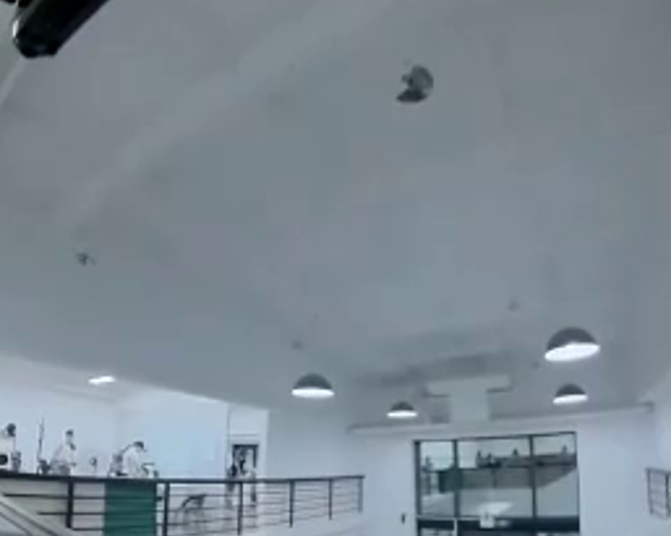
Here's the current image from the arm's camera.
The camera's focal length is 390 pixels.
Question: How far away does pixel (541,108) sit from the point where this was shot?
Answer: 8.3 ft

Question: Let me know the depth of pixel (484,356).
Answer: 17.7 ft

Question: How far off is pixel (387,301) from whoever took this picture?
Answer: 14.9 ft

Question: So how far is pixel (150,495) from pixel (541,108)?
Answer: 18.4 ft

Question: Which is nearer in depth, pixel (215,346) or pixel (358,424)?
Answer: Pixel (215,346)

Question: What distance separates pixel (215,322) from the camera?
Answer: 15.6 ft

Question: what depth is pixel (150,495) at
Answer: 13.5 ft

